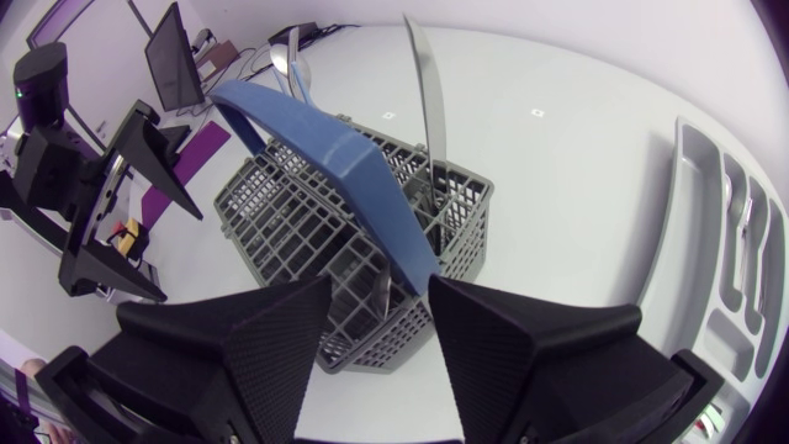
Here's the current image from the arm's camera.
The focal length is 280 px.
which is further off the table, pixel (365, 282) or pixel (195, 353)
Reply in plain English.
It's pixel (195, 353).

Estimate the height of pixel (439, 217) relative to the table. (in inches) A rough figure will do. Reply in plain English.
Its height is 5 inches.

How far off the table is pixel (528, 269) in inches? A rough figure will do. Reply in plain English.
Its height is 0 inches.

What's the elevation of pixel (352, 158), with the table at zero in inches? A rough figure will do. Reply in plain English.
Its height is 8 inches.

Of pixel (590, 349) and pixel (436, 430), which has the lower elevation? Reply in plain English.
It's pixel (436, 430).

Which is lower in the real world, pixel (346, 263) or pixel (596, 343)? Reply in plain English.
Pixel (346, 263) is lower.

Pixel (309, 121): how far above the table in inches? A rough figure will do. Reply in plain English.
Its height is 8 inches.

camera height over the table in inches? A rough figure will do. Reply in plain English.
The camera is at 10 inches.

